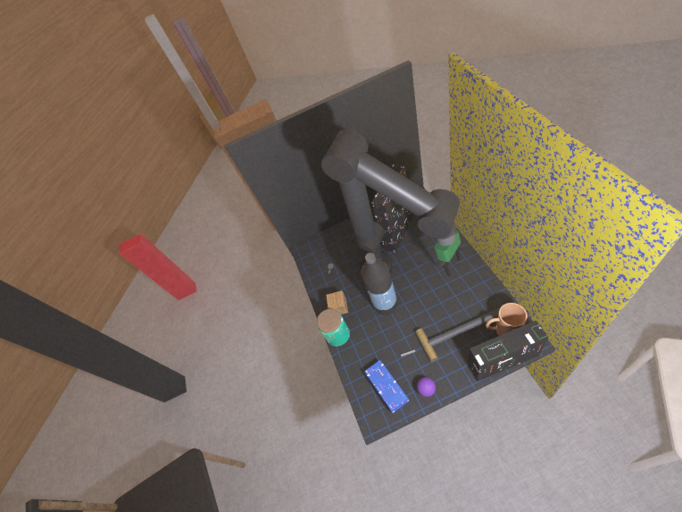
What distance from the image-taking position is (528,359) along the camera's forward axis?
1.134 m

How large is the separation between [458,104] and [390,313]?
0.796 m

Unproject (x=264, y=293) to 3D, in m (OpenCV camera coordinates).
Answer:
(-0.526, 0.261, 2.587)

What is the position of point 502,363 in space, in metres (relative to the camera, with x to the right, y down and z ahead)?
(0.465, 0.309, 1.070)

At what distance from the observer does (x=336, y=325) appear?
4.003 feet

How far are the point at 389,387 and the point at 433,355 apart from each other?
0.173 meters

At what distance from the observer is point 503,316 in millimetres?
1202

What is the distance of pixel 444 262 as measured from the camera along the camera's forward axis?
1153mm

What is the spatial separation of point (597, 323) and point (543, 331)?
0.859ft

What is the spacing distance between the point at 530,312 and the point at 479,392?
0.578 meters

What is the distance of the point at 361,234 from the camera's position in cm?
122.6

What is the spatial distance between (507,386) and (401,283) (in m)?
0.962

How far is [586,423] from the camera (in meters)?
1.711

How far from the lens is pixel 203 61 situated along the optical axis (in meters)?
2.317

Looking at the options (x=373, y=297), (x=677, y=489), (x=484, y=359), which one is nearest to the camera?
(x=484, y=359)

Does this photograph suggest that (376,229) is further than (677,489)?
No

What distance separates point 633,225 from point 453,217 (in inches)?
15.86

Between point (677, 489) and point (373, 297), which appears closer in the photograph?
point (373, 297)

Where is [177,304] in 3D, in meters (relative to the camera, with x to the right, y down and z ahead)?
(-1.188, 0.352, 2.729)

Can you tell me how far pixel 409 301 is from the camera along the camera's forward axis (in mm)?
1347

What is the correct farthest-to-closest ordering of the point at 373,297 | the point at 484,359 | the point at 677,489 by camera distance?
the point at 677,489
the point at 373,297
the point at 484,359

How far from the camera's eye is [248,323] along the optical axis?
248.0cm
